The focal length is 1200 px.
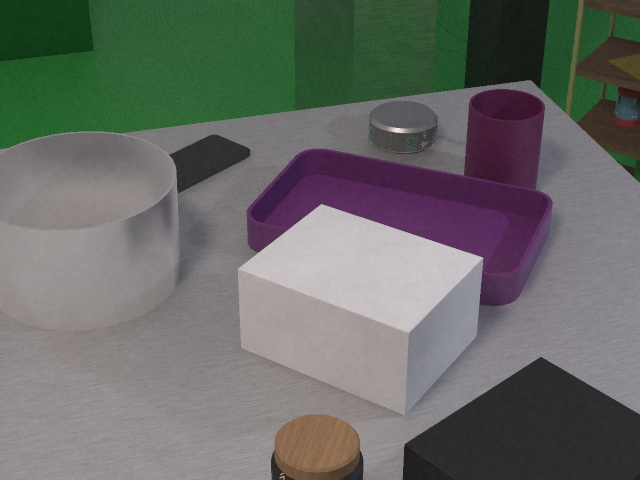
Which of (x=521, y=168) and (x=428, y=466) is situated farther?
(x=521, y=168)

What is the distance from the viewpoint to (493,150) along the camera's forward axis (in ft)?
4.386

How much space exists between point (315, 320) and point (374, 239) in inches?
4.44

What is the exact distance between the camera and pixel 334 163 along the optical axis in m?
1.404

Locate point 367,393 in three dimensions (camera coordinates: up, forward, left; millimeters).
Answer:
(-136, 1070, -42)

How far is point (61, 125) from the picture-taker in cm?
340.3

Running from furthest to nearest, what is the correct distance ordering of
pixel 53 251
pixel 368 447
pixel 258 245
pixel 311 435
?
pixel 258 245
pixel 53 251
pixel 368 447
pixel 311 435

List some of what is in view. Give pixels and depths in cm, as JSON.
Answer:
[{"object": "can", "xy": [403, 127], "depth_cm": 145.3}, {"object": "phone", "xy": [206, 159], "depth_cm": 144.0}]

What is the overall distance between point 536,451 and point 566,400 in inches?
2.77

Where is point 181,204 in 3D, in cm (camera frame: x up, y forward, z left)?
(4.0, 136.6, 15.7)

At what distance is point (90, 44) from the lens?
3.833m

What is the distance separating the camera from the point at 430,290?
3.480 feet

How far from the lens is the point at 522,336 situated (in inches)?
45.50

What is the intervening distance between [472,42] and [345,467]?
245.3 centimetres

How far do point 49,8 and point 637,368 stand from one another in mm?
2974

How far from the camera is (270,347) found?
1.115m

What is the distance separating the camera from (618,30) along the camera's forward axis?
3.996 m

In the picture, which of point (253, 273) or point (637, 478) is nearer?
point (637, 478)
